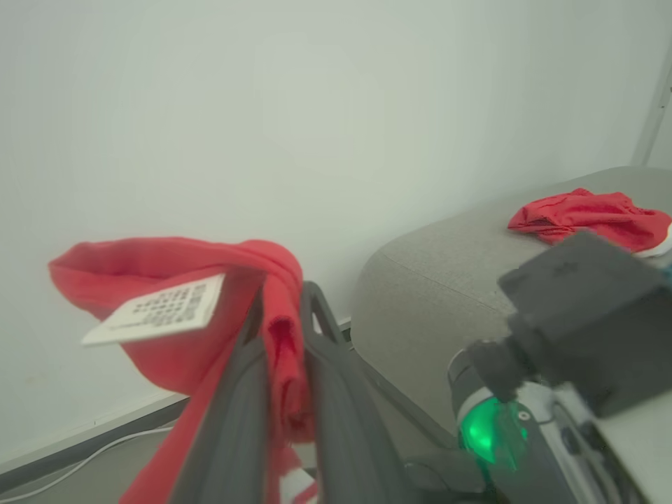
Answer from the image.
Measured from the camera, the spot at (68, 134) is 0.403 m away.
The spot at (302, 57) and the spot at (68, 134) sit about 0.361 m from each other.
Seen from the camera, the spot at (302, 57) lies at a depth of 0.549 m.
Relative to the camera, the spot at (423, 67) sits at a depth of 0.694 m.
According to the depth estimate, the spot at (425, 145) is 0.785 m from the camera.
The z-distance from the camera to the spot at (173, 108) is 0.466 m.
